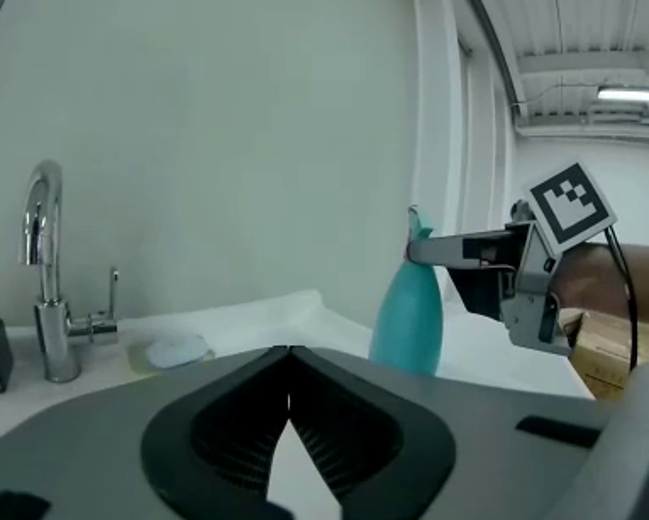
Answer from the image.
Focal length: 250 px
Q: Quick one: depth of the spot at pixel [510, 102]? In m, please. Roughly is fine.
A: Approx. 2.65 metres.
Q: The spot at pixel [317, 263] — depth? In m, please. Roughly is fine.
A: Approx. 0.79 metres.
Q: What is the depth value of the spot at pixel [100, 56]? In m, please. Roughly is fine.
A: Approx. 0.26 metres.
Q: How far back from the lens is the spot at pixel [87, 307]? In m, please. Roughly is fine.
A: Approx. 0.36 metres.
